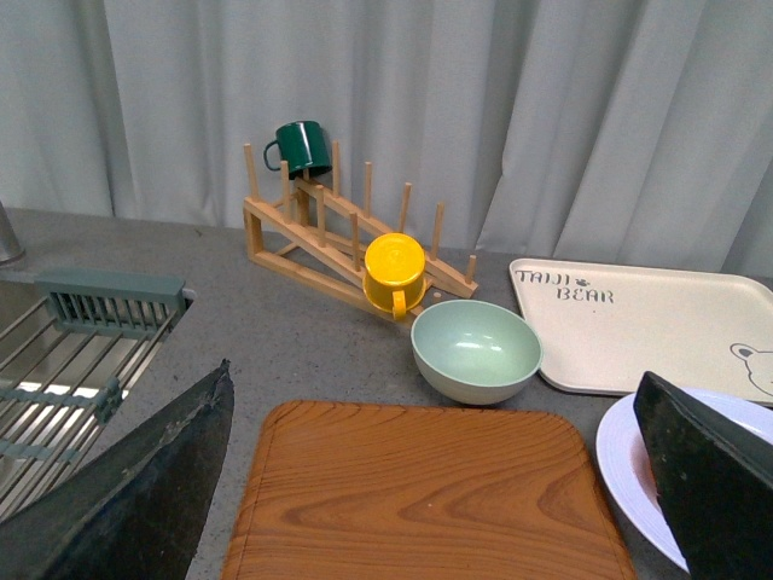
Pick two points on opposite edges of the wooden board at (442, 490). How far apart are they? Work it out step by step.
Real span ≈ 30.0 cm
Edges: (245, 490), (600, 490)
Span in pixels = 600 - 245 = 355 px
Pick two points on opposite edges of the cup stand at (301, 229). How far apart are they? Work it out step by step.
Real span ≈ 21.1 cm
Edges: (245, 229), (392, 231)
Span in pixels = sqrt((392 - 245)^2 + (231 - 229)^2) = 147 px
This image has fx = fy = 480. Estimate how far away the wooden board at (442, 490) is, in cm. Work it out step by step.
Depth = focal length * real span / span in pixels = 480 * 30.0 / 355 = 40.6 cm
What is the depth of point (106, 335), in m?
0.644
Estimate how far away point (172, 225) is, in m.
0.795
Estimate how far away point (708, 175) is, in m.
0.686
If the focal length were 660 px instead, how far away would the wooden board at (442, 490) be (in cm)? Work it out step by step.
Depth = focal length * real span / span in pixels = 660 * 30.0 / 355 = 55.8 cm
